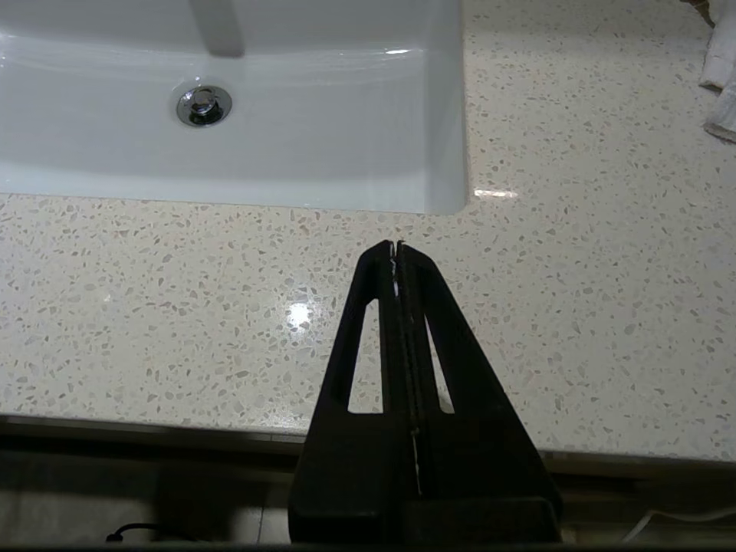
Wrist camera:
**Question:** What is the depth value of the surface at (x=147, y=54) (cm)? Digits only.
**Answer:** 46.8

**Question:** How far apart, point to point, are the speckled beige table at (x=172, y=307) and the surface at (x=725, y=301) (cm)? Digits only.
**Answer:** 21.8

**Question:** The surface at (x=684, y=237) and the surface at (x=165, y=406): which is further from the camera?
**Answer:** surface at (x=684, y=237)

